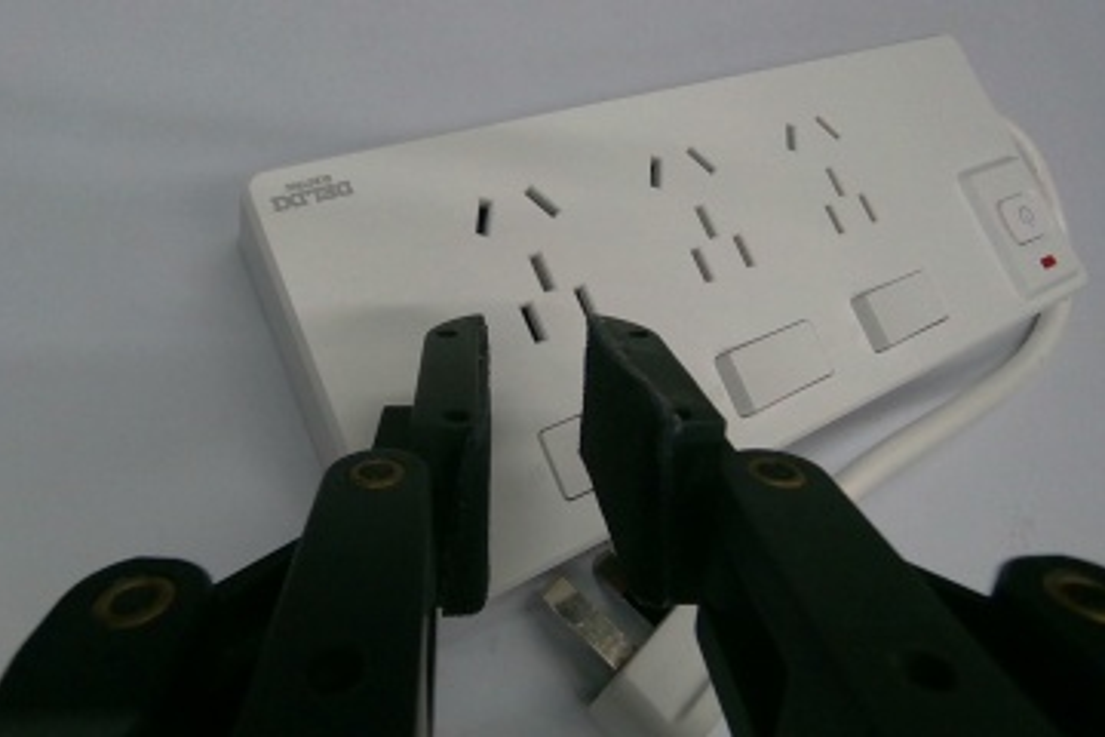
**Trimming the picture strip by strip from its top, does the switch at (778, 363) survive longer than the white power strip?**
yes

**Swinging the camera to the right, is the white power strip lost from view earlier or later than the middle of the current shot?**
later

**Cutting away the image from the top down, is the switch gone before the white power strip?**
no

